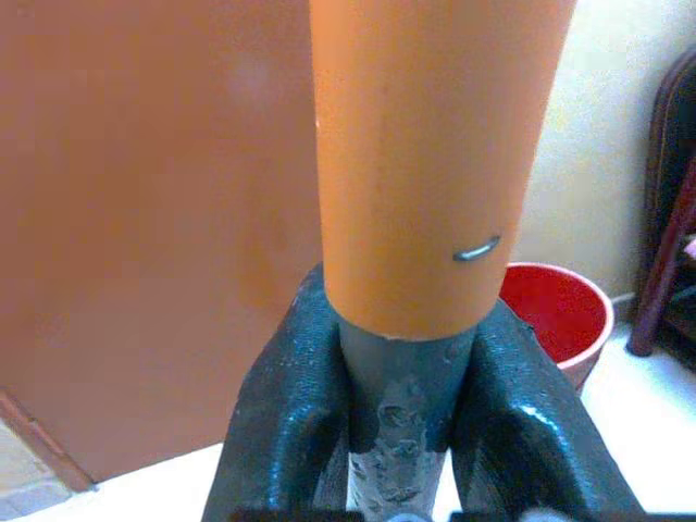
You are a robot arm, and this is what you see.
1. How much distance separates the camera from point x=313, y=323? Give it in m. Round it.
It's 0.07 m away.
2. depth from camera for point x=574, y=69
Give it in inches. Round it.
28 in, roughly.
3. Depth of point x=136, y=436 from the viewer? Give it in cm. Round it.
Point x=136, y=436 sits about 88 cm away.
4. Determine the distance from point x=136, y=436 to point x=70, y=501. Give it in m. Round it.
Estimated: 0.20 m.
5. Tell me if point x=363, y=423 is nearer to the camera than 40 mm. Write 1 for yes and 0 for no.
0
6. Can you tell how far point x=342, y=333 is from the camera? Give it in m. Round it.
I'd estimate 0.06 m.
